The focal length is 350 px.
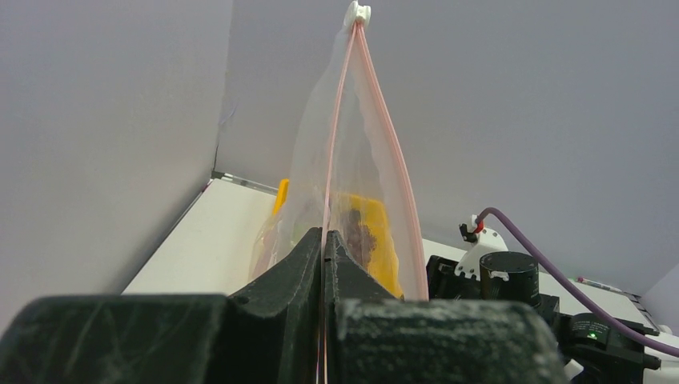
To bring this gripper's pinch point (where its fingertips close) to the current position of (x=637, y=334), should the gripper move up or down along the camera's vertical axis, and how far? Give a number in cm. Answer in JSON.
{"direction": "down", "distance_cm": 10.6}

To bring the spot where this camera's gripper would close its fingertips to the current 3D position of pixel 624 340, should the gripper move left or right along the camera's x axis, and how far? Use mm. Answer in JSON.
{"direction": "right", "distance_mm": 264}

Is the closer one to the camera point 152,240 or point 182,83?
point 182,83

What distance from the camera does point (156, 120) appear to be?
50.1 centimetres

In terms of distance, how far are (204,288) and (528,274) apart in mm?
468

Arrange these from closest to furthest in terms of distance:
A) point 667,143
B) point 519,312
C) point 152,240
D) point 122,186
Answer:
1. point 519,312
2. point 122,186
3. point 152,240
4. point 667,143

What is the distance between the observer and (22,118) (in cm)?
28.2

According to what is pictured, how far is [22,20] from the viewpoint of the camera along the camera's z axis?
258mm

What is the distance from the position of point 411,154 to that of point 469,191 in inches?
6.76

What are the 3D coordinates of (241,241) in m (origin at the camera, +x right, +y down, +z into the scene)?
(-0.187, 0.087, 0.674)

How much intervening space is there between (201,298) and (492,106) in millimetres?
783

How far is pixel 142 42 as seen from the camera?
1.343ft

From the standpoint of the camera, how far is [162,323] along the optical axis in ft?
0.103

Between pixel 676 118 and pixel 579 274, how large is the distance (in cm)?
44.1

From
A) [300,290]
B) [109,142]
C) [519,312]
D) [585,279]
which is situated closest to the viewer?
[519,312]

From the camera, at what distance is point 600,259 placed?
0.894 meters

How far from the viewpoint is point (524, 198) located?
82.0 cm

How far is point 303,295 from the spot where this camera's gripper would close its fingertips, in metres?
0.070

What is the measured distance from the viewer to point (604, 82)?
66.9 cm

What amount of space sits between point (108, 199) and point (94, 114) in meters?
0.122

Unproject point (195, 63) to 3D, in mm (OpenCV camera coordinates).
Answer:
(-236, -221, 574)

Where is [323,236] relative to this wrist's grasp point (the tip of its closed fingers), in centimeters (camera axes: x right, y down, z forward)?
(0.0, -0.1, -1.0)

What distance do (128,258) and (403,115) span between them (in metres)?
0.579

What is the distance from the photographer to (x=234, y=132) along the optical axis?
2.621 feet

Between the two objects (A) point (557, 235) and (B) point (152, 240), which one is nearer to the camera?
(B) point (152, 240)

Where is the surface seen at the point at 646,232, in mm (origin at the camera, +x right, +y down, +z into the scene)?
(758, 88, 840)

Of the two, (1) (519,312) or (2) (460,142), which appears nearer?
(1) (519,312)
